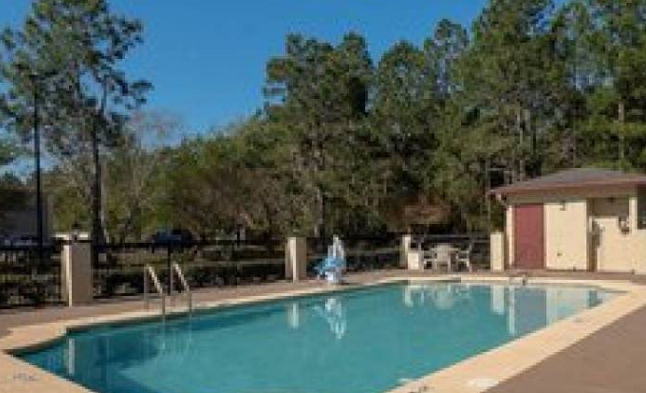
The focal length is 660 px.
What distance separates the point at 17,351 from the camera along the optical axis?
27.7 ft

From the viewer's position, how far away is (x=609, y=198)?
17587 millimetres

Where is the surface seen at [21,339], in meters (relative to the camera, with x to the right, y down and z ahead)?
(-3.94, 1.88, 8.99)

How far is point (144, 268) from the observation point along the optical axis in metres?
14.4

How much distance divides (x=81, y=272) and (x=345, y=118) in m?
16.9

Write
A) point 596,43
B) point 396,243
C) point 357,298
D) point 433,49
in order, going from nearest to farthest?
point 357,298 → point 396,243 → point 596,43 → point 433,49

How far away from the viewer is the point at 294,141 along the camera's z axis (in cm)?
2816

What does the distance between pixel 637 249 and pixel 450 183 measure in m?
12.8

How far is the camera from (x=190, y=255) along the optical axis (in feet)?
70.0

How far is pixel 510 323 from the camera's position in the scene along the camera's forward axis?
11137 mm

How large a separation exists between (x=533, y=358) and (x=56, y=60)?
25.1m

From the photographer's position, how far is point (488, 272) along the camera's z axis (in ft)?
61.4

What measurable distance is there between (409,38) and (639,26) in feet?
37.3

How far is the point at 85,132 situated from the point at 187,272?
14225 millimetres

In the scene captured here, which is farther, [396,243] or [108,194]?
[108,194]

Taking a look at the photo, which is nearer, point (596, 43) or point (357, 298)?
point (357, 298)

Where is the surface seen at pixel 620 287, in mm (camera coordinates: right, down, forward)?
(6221, 1897, 13476)

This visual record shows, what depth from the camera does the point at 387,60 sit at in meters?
33.0

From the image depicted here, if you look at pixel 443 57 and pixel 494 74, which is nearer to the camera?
pixel 494 74

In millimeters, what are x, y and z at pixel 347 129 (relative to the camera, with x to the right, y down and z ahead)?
(1082, -2901, 28569)

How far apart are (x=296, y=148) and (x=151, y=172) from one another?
8.21 meters

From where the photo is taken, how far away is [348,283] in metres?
16.3

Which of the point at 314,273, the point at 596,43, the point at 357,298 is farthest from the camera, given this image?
the point at 596,43
